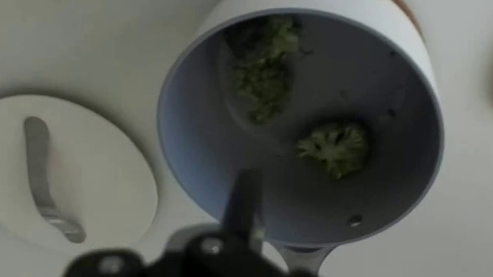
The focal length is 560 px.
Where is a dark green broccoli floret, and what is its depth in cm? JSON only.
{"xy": [335, 143], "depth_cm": 48.8}
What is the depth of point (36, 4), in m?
0.484
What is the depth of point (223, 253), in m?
0.113
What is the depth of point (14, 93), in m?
0.534
